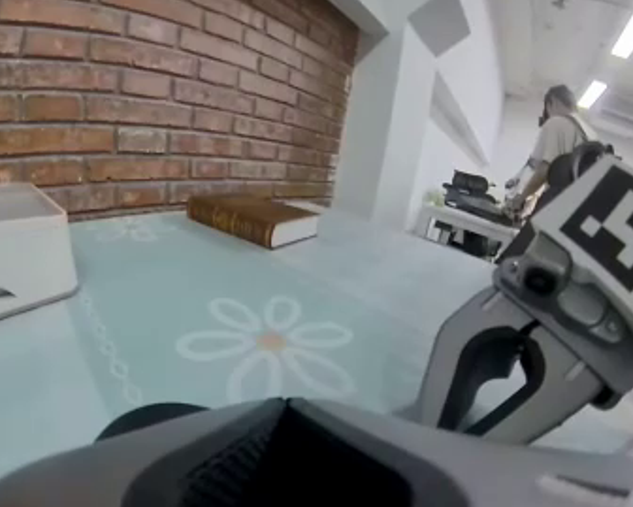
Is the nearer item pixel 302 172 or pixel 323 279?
pixel 323 279

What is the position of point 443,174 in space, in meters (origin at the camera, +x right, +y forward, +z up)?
(1.182, 2.529, 0.729)

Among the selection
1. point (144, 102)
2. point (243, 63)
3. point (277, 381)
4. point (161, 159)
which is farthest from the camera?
point (243, 63)

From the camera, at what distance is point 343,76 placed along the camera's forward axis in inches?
38.03

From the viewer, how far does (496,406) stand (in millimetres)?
210

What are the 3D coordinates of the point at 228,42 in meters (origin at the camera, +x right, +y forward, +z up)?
(-0.196, 0.578, 0.517)

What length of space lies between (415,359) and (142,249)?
37.2cm

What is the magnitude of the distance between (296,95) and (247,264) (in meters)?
0.673

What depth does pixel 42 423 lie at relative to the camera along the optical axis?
10.4 centimetres

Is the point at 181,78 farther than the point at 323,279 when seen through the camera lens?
Yes

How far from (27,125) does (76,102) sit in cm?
9.8

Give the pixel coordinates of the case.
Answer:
(138, 425)

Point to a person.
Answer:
(552, 134)

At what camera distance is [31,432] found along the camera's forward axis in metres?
0.095

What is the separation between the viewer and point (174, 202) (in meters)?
0.613

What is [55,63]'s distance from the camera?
1.043 ft

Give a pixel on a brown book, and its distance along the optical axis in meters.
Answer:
(259, 221), 0.445 meters

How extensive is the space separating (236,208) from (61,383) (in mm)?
388

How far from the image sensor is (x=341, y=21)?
0.852m

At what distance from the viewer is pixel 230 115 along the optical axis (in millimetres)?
662
